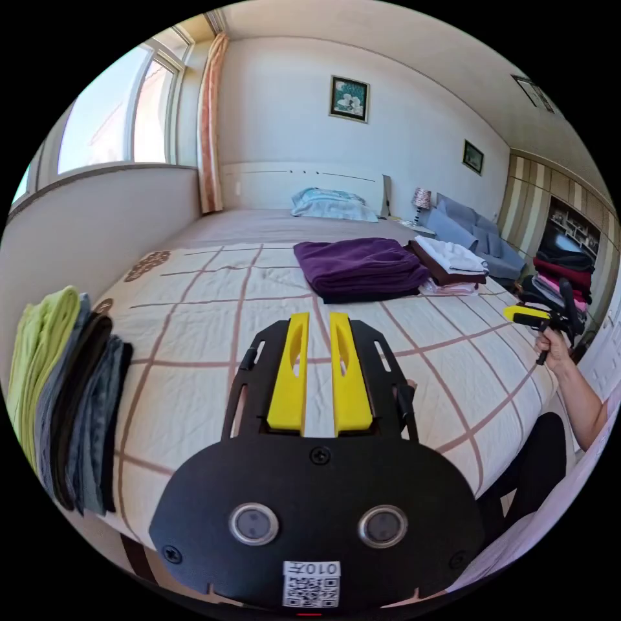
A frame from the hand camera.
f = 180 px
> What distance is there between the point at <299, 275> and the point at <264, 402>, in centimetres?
55.4
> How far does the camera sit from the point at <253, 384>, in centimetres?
7.5
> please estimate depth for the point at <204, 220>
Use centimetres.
135.9
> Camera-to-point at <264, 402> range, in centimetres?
6.8
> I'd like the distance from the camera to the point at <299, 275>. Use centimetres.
59.5
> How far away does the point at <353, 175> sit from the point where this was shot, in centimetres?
181.0
